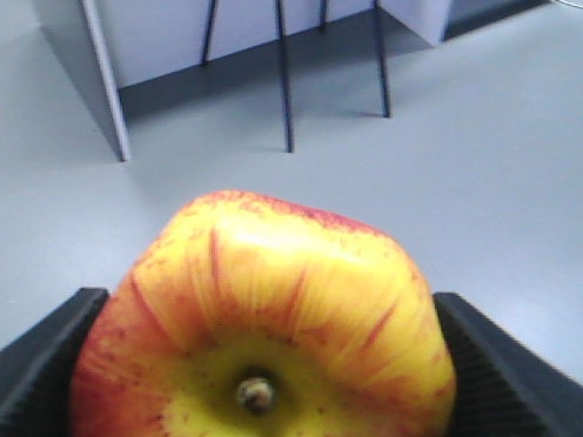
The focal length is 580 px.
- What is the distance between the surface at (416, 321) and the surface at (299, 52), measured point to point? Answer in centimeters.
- 200.7 centimeters
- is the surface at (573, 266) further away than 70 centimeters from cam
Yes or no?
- Yes
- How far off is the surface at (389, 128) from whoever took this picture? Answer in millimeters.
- 1787 millimeters
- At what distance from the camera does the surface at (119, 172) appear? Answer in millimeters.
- 1618 millimeters
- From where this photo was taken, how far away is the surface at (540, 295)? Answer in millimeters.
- 1427 millimeters
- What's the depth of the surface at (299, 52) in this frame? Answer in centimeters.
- 201.9 centimeters
